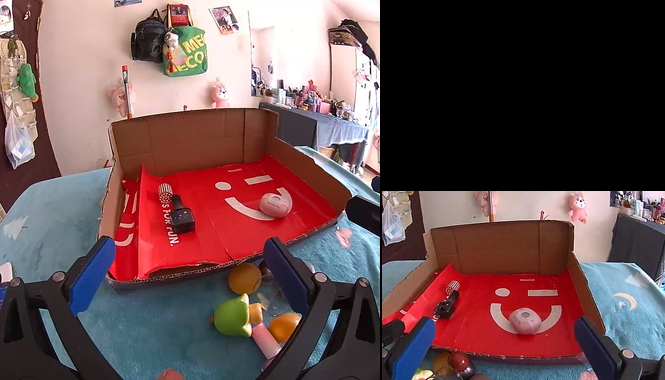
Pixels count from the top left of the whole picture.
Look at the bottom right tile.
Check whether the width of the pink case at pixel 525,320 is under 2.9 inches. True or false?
True
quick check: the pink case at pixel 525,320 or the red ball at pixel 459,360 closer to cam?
The red ball sits closer.
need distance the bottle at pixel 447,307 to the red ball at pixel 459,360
About 5.5 inches.
